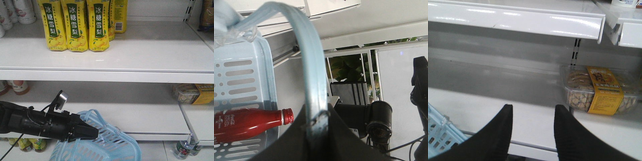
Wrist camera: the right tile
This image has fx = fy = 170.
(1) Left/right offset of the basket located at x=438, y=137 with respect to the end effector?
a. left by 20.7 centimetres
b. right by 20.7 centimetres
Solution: a
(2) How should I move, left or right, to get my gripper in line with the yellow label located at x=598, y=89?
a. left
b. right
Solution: b
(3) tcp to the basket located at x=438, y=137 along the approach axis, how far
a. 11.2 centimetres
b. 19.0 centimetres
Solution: b
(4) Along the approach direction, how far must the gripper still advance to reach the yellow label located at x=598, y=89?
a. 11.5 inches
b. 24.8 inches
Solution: a
